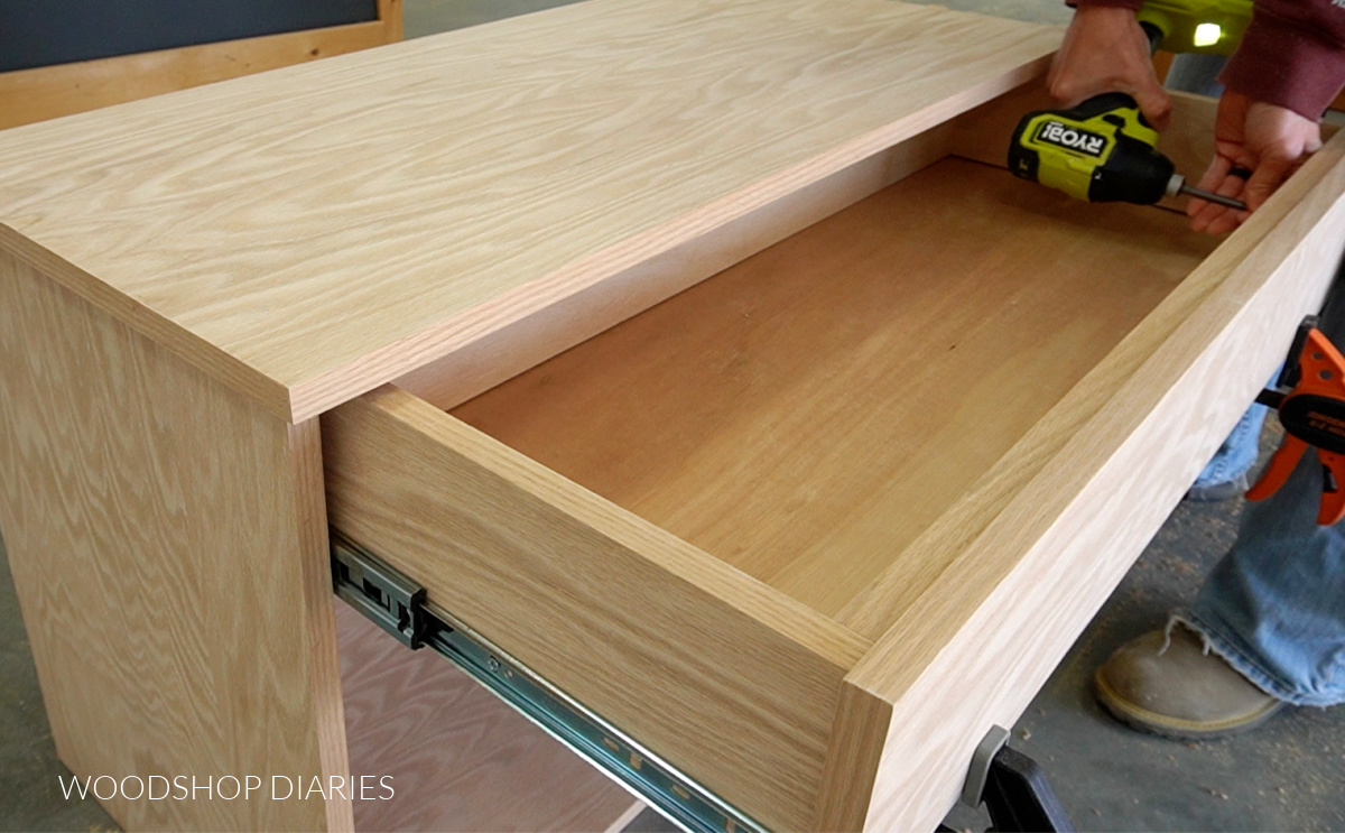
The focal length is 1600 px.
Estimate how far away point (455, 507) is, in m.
0.971
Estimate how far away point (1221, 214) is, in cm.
154.0
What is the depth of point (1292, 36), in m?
1.395
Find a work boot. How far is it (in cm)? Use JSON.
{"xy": [1179, 690], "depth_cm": 174.2}
